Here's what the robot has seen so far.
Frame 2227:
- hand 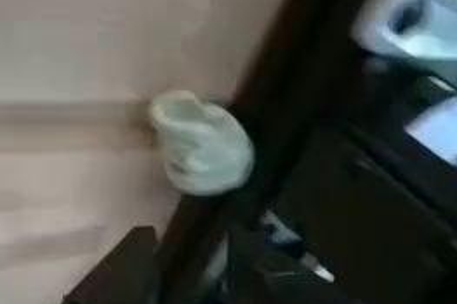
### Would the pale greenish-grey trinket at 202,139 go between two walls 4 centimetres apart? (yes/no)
Yes

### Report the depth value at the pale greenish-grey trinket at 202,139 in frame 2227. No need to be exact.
13 centimetres

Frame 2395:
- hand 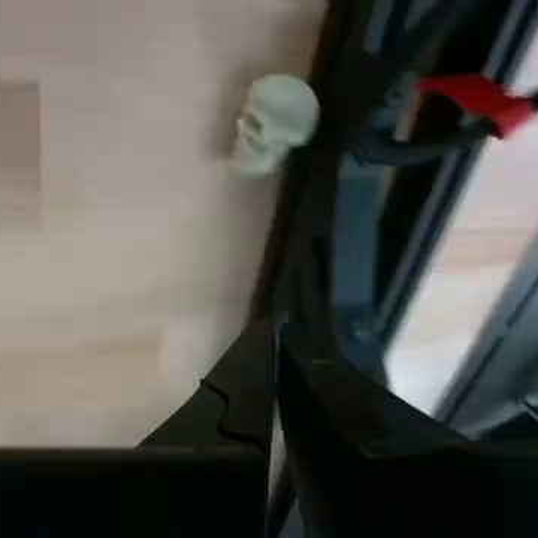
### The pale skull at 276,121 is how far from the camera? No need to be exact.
15 centimetres

